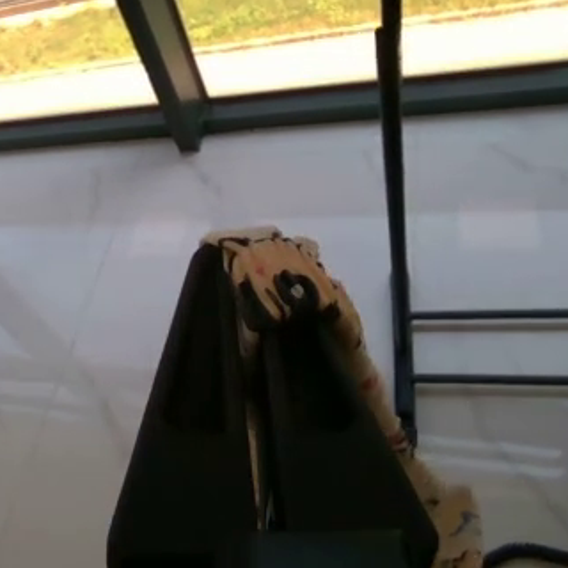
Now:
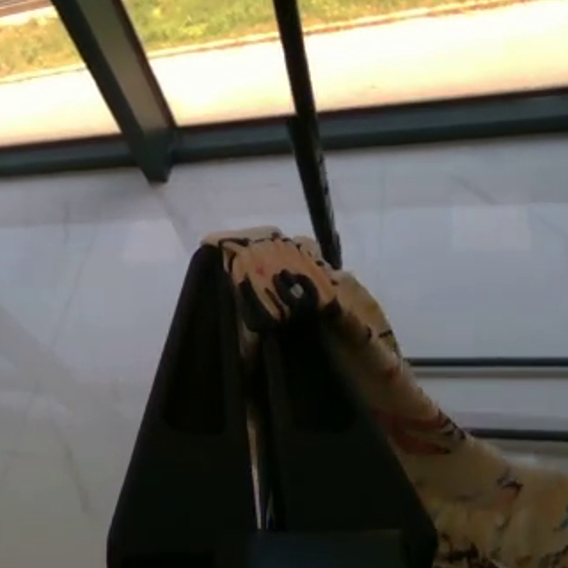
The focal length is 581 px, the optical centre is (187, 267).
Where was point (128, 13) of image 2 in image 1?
out of view
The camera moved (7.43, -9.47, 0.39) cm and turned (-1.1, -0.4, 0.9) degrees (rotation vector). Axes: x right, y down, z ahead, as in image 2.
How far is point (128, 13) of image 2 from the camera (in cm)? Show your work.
Same point in image 1: out of view, so can't triangulate
Estimated depth: about 120.3 cm
